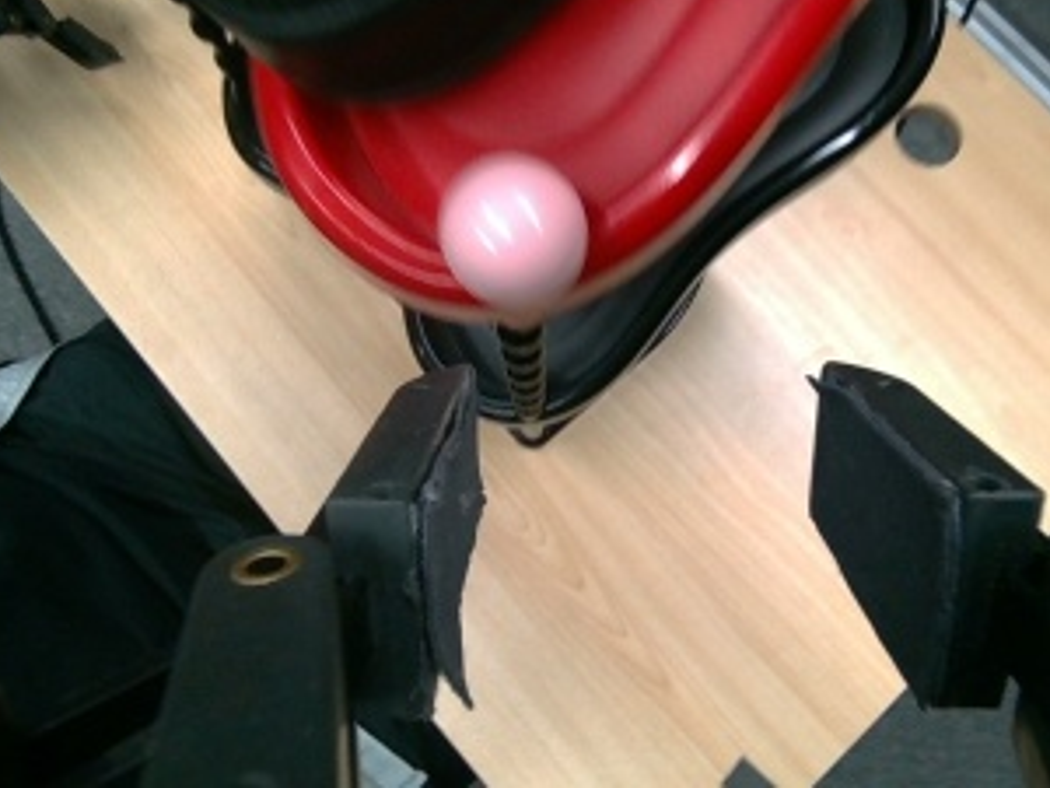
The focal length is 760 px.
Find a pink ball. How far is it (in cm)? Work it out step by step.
Pixel: (516, 232)
Edge pixels: (457, 175), (571, 289)
Apparent span = √((571 - 457)² + (289 - 175)²) = 161 px
True span ≈ 3.3 cm
Depth = focal length · true span / apparent span = 760 · 3.3 / 161 = 15.6 cm
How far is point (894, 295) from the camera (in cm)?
51.8
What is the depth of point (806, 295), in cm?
51.6
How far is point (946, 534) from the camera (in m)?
0.07
